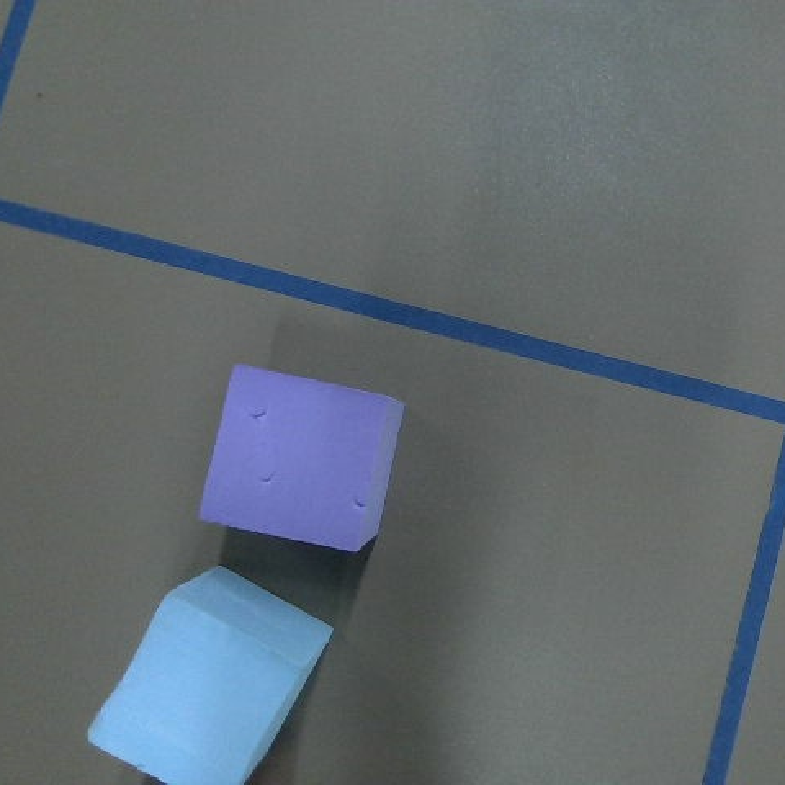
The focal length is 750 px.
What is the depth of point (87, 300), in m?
0.35
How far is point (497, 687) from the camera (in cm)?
34.0
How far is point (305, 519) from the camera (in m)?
0.28
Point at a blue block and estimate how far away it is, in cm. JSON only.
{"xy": [215, 694], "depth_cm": 27.4}
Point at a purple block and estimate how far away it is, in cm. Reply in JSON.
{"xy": [300, 478], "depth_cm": 28.5}
